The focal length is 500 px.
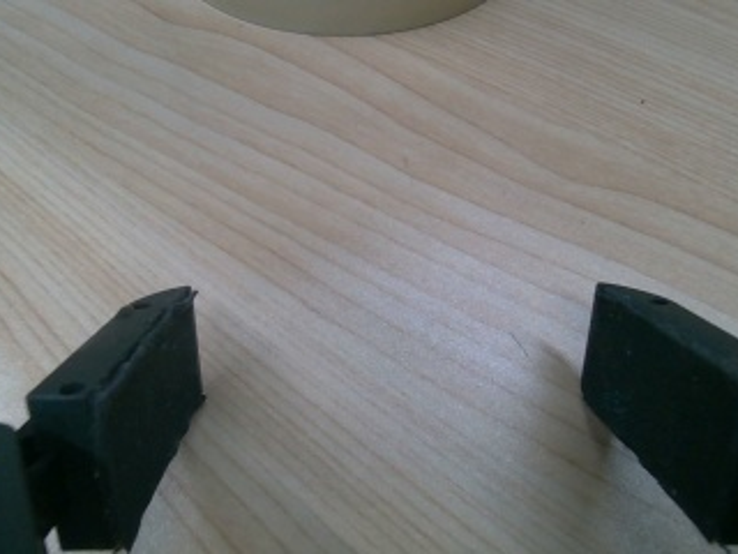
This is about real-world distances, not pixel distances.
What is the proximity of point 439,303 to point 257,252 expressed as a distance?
0.043 metres

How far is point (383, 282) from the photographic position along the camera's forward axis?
0.372 ft

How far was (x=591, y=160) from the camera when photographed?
133mm

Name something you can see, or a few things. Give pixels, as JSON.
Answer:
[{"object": "cream pot", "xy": [344, 10]}]

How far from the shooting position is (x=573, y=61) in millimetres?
152

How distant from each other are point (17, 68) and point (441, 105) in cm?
12.7

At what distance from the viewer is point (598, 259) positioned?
11.8 cm

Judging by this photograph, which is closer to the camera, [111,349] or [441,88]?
[111,349]

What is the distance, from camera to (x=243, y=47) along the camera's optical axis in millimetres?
152

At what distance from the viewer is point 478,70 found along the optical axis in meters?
0.149

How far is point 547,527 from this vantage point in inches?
3.56

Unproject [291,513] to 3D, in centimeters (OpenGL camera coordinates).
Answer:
(-1.4, -4.3, -9.0)

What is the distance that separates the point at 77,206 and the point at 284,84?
66 mm

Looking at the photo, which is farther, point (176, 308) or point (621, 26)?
point (621, 26)

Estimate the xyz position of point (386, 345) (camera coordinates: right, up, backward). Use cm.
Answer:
(0.4, -1.4, -10.6)

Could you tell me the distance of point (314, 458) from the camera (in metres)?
0.095

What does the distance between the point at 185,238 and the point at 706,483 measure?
0.107m
